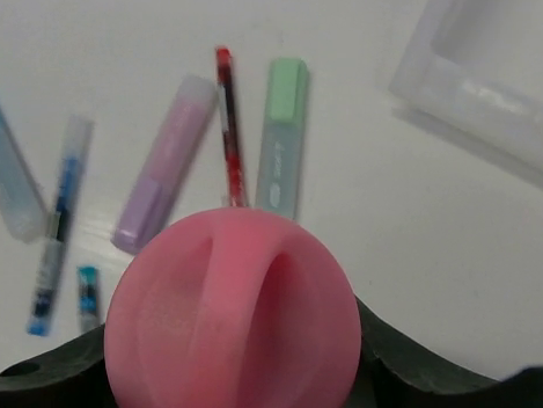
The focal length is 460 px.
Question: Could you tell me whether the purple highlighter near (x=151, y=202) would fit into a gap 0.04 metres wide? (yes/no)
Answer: yes

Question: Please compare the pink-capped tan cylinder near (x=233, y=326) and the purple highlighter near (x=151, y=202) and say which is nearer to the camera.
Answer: pink-capped tan cylinder

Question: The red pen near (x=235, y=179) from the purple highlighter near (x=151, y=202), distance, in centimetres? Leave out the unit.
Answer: 5.2

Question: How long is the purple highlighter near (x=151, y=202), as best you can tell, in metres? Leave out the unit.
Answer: 0.120

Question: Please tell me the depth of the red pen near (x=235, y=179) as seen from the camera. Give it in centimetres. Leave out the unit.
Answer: 27.7

